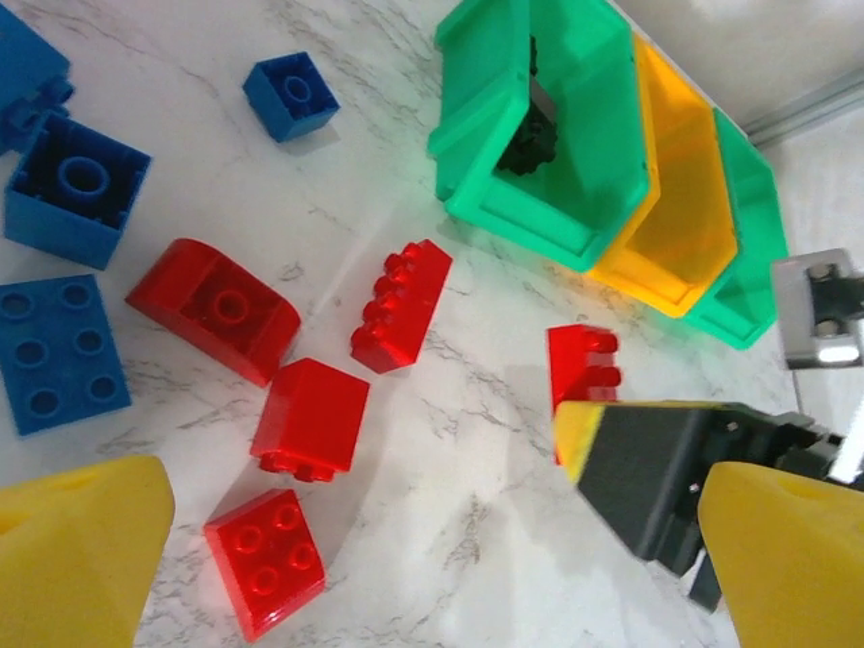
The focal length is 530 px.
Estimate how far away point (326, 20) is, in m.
0.300
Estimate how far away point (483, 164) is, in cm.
27.7
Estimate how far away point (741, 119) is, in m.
0.768
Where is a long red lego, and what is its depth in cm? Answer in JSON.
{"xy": [401, 304], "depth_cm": 24.7}
